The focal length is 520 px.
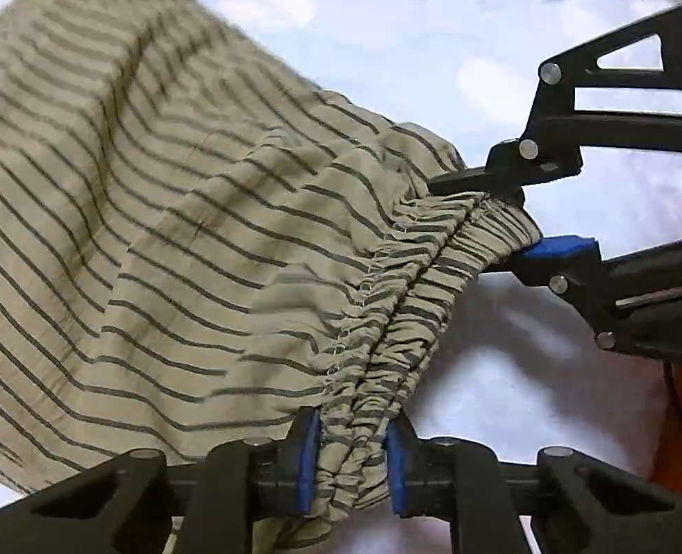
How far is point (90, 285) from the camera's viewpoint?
201 millimetres

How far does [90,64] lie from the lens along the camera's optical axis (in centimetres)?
24.0

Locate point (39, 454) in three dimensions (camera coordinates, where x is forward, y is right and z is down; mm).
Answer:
(170, -119, 68)

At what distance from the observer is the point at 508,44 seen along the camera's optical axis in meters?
0.338

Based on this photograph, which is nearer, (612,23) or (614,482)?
(614,482)

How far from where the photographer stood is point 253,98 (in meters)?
0.257

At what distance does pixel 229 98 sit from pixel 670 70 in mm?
208

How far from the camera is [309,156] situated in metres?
0.225

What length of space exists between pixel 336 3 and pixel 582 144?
0.250 metres

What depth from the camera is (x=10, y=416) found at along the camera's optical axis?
6.70 inches

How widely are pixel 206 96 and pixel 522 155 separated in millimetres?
166

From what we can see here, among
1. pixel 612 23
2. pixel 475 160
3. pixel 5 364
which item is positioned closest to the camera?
pixel 5 364

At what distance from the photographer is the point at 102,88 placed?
228 millimetres

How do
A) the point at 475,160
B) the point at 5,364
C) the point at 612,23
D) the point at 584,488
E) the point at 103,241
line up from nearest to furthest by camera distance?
the point at 584,488 → the point at 5,364 → the point at 103,241 → the point at 475,160 → the point at 612,23

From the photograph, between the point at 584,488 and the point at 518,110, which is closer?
the point at 584,488

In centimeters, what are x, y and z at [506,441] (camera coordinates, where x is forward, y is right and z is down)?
(21.0, 7.2, 7.2)

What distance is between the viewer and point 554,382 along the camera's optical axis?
225 mm

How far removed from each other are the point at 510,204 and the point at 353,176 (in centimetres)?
6.6

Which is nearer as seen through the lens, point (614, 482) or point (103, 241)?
point (614, 482)

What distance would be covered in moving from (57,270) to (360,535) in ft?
0.535

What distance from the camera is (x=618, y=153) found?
30.1 centimetres

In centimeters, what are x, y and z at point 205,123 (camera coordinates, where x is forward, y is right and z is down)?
(24.7, -6.8, -7.7)

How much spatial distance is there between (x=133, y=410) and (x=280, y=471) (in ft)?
0.347
